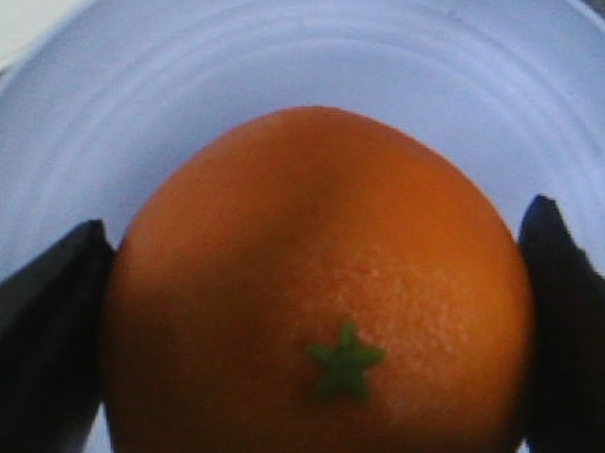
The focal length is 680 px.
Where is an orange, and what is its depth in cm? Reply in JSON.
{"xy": [314, 241], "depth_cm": 8.8}
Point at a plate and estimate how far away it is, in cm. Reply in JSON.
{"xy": [406, 24], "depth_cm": 22.8}
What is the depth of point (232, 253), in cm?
8.9
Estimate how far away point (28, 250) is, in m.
0.196
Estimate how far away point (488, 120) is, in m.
0.226
